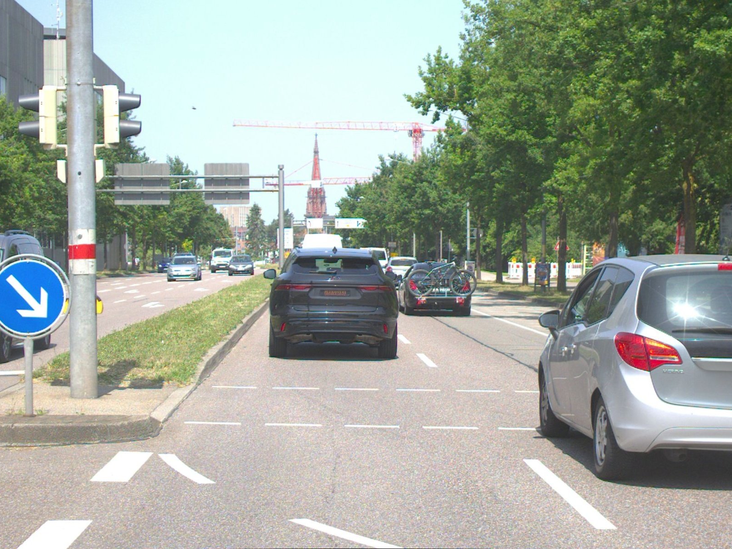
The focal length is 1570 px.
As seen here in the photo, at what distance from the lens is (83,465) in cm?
1090

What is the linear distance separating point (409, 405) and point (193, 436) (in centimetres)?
343

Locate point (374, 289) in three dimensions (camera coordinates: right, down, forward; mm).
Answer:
(123, 218, 22236)

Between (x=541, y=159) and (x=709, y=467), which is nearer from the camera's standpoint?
(x=709, y=467)

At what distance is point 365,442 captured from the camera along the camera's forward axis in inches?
503

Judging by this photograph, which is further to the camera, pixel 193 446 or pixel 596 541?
pixel 193 446

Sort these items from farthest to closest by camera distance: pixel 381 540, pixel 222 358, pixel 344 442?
pixel 222 358 > pixel 344 442 > pixel 381 540

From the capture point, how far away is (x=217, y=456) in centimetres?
1162

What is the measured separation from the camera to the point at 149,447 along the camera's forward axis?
12290 millimetres

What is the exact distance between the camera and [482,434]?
538 inches

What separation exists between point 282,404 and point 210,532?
7286mm

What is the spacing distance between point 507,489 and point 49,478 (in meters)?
3.03

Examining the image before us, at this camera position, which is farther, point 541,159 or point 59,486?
point 541,159

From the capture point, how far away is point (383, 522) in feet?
29.4

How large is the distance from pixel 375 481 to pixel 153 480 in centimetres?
151

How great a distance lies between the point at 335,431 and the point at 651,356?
4.19 meters

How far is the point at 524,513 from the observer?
9444 mm

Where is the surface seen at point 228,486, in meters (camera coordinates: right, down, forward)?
(-0.89, 1.36, 10.17)

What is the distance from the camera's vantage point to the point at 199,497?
9.60 meters

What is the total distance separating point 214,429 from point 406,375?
22.4 ft

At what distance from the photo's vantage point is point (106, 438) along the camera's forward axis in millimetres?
12307

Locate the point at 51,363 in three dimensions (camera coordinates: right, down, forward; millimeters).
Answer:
(-4014, 1129, 19980)

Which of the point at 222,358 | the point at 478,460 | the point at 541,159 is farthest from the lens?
the point at 541,159
